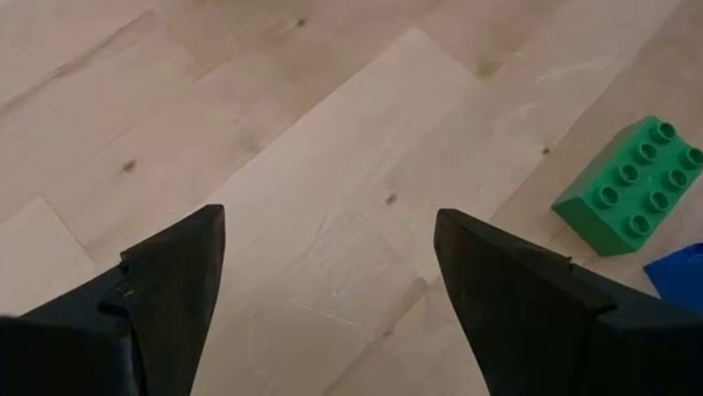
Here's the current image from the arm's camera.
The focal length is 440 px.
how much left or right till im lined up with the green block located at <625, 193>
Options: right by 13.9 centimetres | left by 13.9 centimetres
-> right by 13.9 centimetres
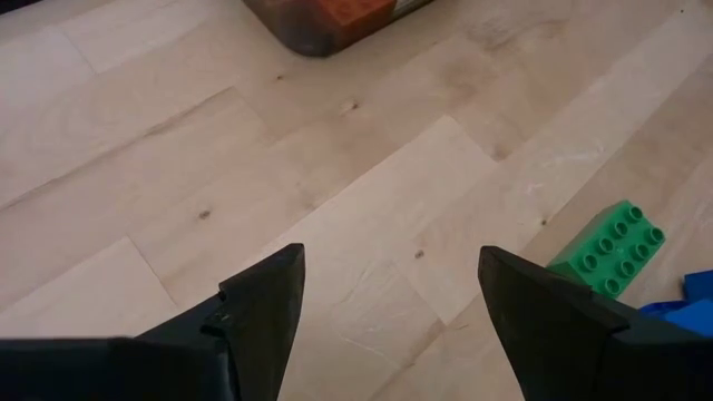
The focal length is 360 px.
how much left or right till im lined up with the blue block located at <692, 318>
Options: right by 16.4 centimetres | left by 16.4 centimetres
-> right by 16.4 centimetres
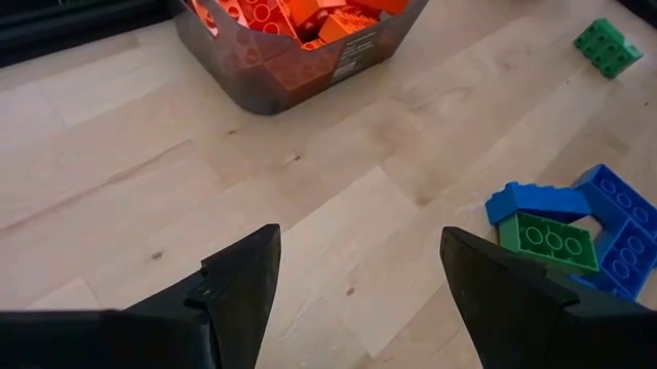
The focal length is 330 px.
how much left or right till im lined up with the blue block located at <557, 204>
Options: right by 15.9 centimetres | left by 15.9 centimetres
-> right by 15.9 centimetres
